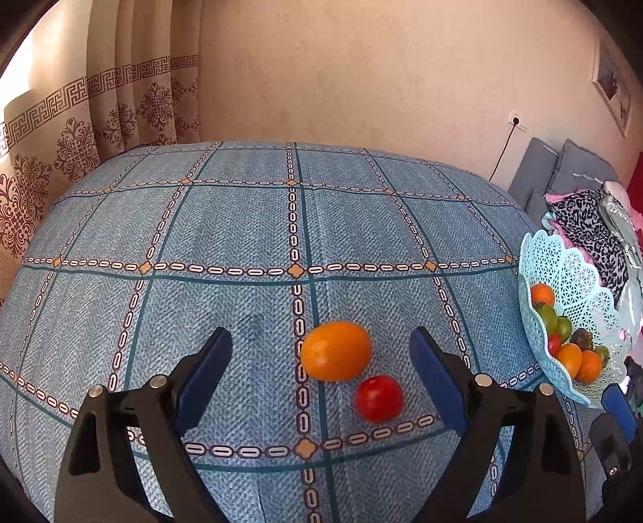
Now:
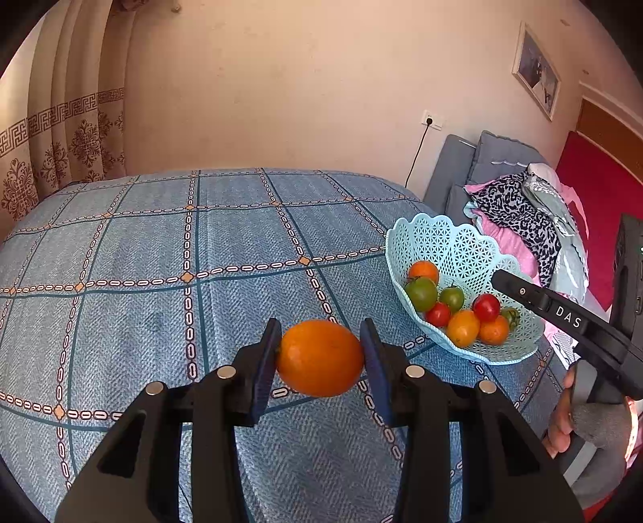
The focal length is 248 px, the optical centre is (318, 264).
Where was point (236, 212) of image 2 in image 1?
[347, 195]
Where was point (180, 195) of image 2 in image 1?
[277, 167]
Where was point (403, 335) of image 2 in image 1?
[518, 364]
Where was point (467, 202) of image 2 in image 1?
[546, 213]
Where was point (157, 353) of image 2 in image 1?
[254, 369]
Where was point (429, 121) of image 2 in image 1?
[515, 120]
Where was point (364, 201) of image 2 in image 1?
[475, 202]
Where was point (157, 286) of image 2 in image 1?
[255, 278]
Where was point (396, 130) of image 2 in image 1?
[484, 125]
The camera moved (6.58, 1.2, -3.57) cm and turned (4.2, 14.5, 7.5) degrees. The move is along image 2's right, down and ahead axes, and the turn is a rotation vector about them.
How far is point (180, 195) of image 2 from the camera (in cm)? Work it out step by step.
Same point in image 1: (277, 167)
Lens distortion: too large to triangulate
Estimated depth ≈ 32.9 cm
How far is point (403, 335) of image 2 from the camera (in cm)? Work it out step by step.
Same point in image 1: (518, 364)
Lens distortion: too large to triangulate
Estimated depth ≈ 22.7 cm
